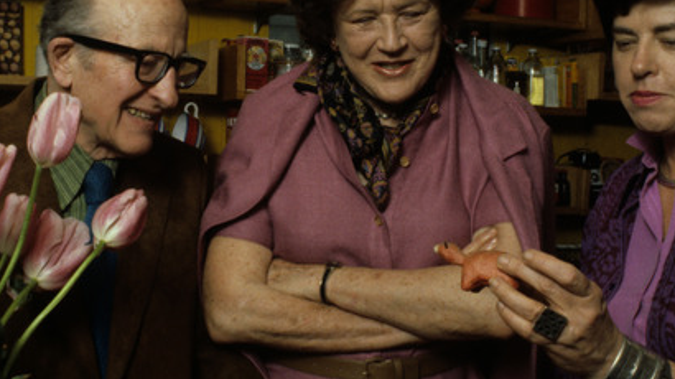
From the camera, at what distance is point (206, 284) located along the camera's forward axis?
166 centimetres

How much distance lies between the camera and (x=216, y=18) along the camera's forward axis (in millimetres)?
3710

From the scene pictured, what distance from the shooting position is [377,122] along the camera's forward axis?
1731 millimetres

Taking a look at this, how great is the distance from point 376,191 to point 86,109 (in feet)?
1.67

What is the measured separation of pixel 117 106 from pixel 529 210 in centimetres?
72

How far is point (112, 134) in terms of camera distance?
1.55m

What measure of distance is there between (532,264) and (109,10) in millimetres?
791

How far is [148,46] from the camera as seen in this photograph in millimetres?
1537

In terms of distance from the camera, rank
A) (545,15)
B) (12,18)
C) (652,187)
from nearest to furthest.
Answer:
1. (652,187)
2. (12,18)
3. (545,15)

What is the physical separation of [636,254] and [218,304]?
736 millimetres

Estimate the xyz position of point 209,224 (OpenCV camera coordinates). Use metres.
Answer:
(-0.22, 0.06, 1.67)

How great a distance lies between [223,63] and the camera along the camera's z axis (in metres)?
3.47

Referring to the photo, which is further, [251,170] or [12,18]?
[12,18]

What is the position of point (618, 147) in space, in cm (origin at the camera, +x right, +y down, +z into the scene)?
(129, -19, 471)

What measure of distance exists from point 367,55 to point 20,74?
1785 mm

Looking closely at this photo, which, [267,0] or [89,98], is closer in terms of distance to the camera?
[89,98]

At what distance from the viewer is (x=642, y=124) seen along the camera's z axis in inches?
67.1

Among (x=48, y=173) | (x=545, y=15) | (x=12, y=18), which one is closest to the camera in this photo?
(x=48, y=173)

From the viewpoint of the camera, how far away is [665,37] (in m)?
1.68

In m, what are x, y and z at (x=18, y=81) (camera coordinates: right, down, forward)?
(-1.00, -0.34, 3.00)

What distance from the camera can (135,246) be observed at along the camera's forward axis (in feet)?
5.38

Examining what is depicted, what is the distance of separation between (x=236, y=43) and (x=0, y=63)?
815mm
